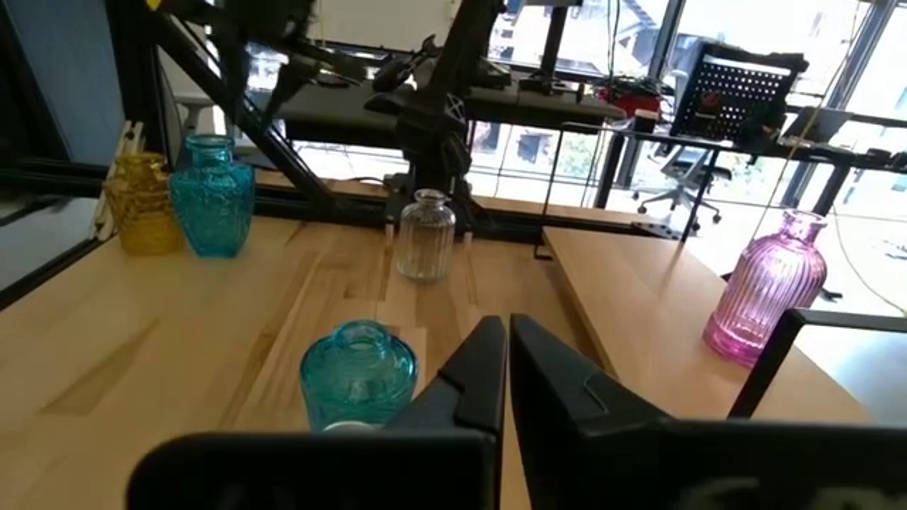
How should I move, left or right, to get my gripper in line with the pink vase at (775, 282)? right
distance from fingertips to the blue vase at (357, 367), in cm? around 17.9 cm
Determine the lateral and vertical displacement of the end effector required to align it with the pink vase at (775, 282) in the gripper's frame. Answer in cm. right by 23.8 cm, down by 9.1 cm
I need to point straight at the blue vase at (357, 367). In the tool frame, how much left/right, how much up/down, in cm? left by 7.1 cm, down by 9.9 cm
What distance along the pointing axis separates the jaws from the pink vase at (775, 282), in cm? around 23.5 cm
